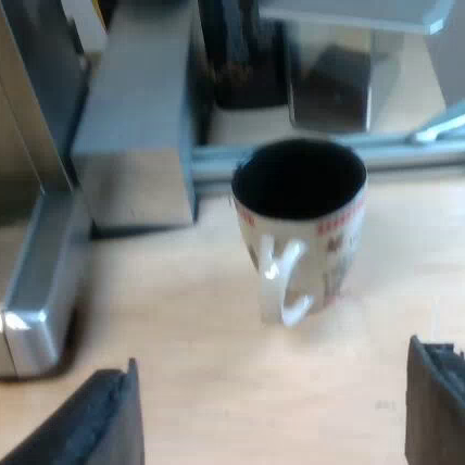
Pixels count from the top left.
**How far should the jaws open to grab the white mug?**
2.9 inches.

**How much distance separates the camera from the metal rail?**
20.8 inches.

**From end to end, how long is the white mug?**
4.4 inches.

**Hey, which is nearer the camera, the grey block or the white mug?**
The white mug.

